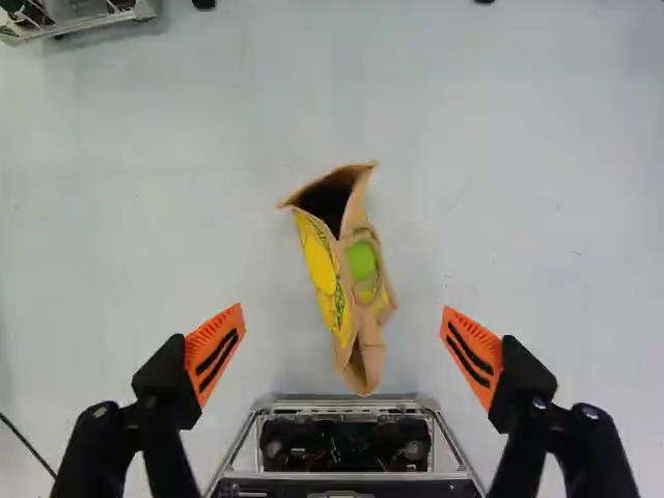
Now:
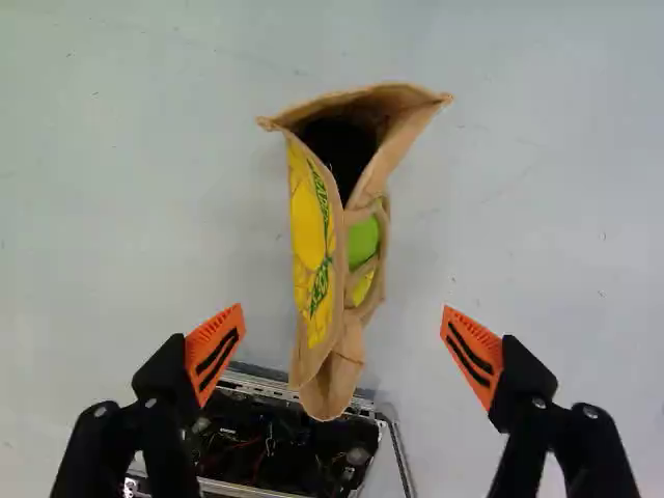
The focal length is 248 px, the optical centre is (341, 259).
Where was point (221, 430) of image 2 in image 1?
[292, 450]
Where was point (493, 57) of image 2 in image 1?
[415, 118]
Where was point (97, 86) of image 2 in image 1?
[160, 213]
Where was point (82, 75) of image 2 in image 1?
[149, 208]
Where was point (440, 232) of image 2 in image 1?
[422, 243]
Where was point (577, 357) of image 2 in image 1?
[586, 315]
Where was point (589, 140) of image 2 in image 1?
[510, 145]
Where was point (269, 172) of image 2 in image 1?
[285, 237]
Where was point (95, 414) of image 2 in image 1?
on the gripper
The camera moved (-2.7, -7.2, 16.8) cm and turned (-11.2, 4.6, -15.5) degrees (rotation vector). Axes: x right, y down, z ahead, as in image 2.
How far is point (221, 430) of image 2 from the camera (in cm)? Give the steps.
Match in image 1: (292, 450)
Lens distortion: small
Corrected for the turn = (292, 450) rotated by (11.2, -4.6, 15.5) degrees = (239, 366)
Parallax in y = 366 - 430 = -64 px
Pixels from centre = 366 - 259 = 107 px
Depth = (focal length * move down - pixels from centre * move ahead) / parallax = (248 * (-7.2) - 107 * 16.8) / (-64) = (-1785.6 - 1797.6) / (-64) = -3583.2 / (-64) = 56.0 cm
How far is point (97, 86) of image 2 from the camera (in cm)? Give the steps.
Match in image 1: (160, 213)
Lens distortion: too large to triangulate
Depth by eye: about 51.7 cm
